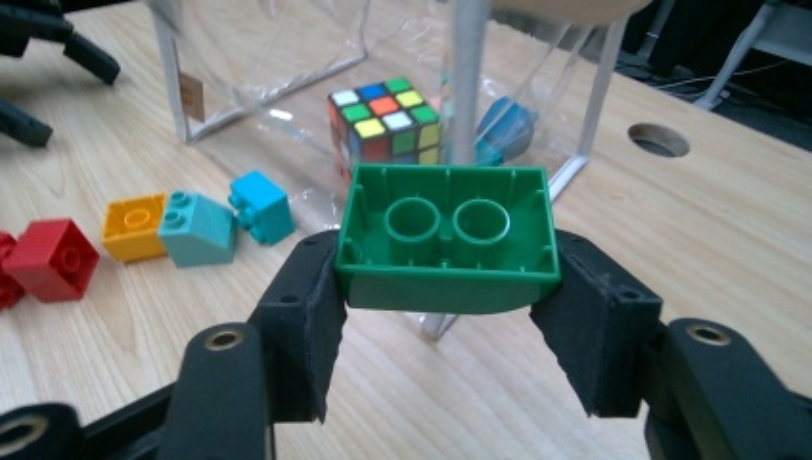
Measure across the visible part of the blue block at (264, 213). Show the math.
Physical size ≈ 4.3 cm
Edge pixels: (245, 175), (278, 240)
Size in pixels = sqrt((278 - 245)^2 + (240 - 175)^2) = 73 px
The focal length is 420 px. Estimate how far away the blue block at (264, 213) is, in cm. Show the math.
Depth = focal length * physical size / size in pixels = 420 * 4.3 / 73 = 24.7 cm
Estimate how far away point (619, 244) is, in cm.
26.8
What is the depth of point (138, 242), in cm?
22.8
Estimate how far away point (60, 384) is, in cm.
19.1
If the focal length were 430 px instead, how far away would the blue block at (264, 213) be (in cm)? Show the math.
Depth = focal length * physical size / size in pixels = 430 * 4.3 / 73 = 25.3 cm
